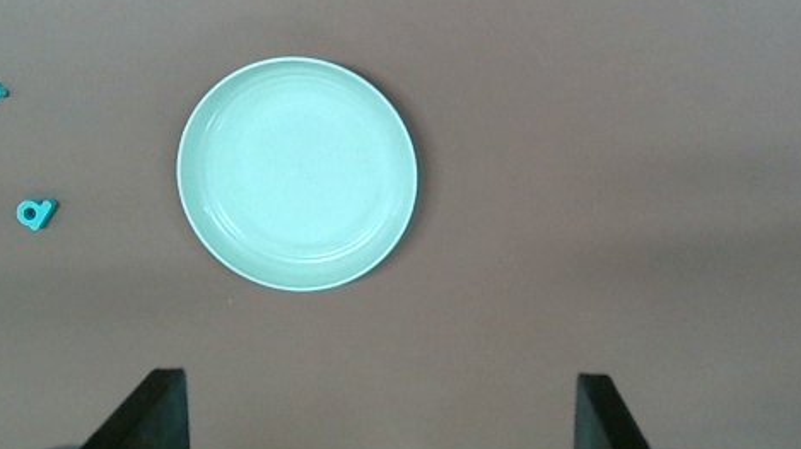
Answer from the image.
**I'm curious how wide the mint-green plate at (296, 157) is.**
20 cm, roughly.

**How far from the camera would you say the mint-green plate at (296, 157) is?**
56 cm.

